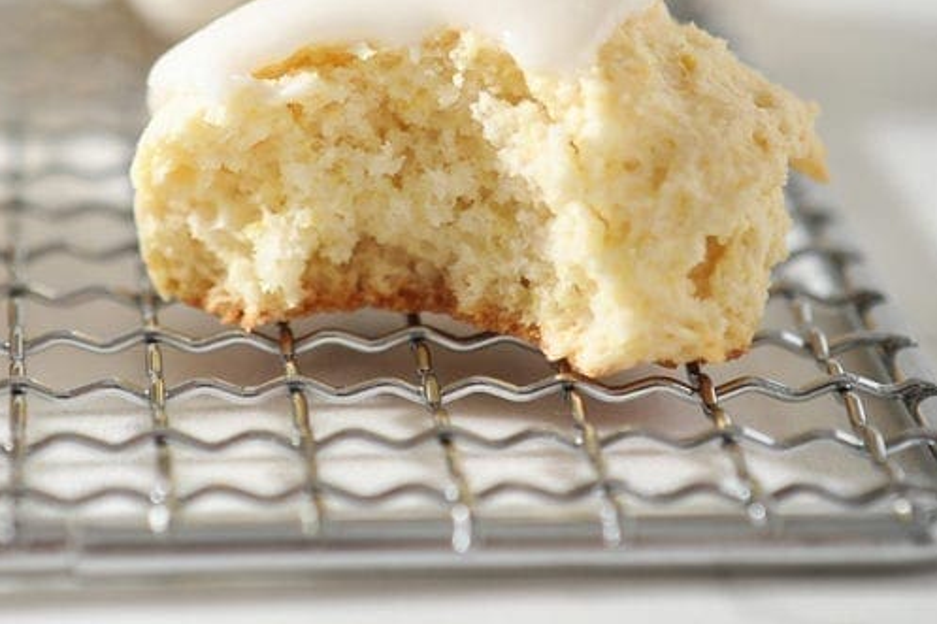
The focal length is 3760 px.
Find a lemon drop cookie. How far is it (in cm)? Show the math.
Position in the image: (476, 155)
Opposite edges: (146, 132), (819, 172)
Size in pixels = sqrt((819 - 146)**2 + (172 - 132)**2) = 674 px
True size ~ 6.6 cm
Distance from the camera = focal length * true size / size in pixels = 3760 * 6.6 / 674 = 36.8 cm
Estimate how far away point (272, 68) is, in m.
0.372
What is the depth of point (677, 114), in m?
0.366
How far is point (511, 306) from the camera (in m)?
0.372
